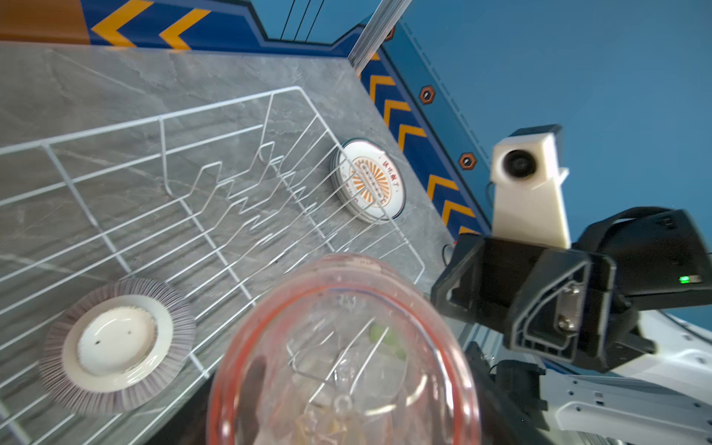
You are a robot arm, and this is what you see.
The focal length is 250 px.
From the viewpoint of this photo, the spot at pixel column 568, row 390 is 29.4cm away.
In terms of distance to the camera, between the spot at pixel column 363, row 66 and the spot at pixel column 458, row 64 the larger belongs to the spot at pixel column 363, row 66.
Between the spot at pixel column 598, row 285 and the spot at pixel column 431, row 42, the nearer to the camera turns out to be the spot at pixel column 598, row 285.
